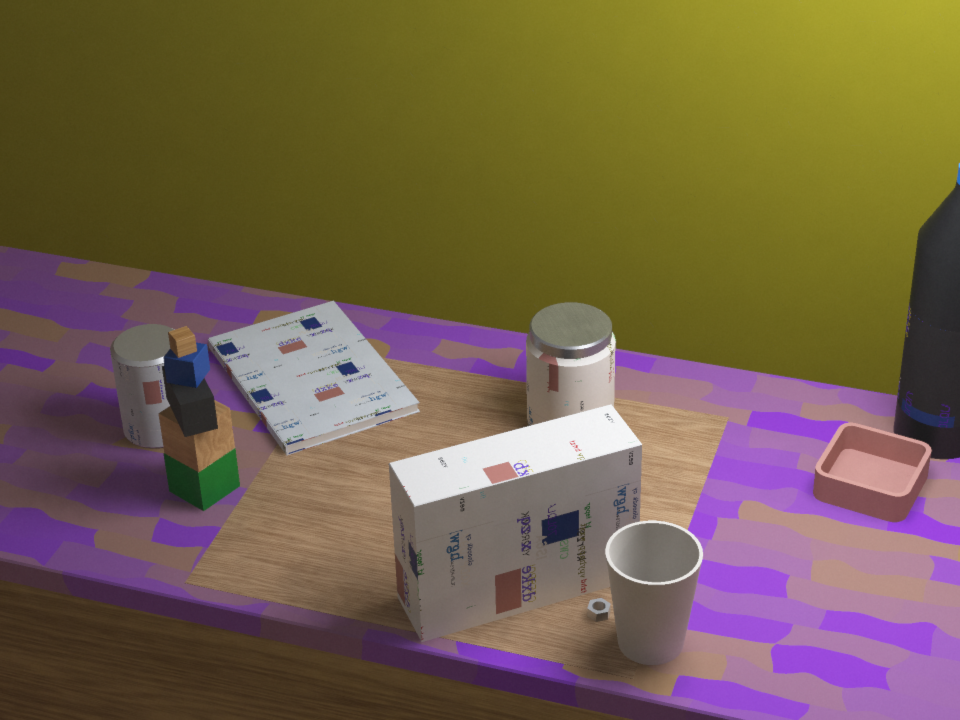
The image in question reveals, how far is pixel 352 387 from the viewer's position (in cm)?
201.1

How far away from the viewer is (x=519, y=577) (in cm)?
171.3

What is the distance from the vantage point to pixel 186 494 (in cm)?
187.6

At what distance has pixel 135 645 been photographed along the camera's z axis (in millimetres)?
2649

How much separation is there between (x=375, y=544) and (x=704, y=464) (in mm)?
345

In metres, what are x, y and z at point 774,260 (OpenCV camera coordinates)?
(0.347, -0.117, 2.240)

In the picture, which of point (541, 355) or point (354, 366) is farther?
point (354, 366)

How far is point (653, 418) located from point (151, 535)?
0.527 meters

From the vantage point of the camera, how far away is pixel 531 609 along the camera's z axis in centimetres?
174.1

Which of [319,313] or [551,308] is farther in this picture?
[319,313]

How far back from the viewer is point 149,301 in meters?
2.180

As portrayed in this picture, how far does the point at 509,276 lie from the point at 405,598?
28.69 inches

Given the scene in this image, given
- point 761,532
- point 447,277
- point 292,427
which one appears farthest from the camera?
point 447,277

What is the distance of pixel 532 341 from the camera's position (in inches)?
74.64

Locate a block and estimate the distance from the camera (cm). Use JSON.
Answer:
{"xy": [192, 407], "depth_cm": 179.1}

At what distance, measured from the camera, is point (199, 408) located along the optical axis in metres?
1.794

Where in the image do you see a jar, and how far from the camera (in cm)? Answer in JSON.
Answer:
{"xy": [569, 362], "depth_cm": 187.7}

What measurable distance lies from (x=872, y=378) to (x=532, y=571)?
2.408 ft

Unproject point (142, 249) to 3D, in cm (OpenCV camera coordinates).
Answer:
(-45.2, -14.8, 254.5)
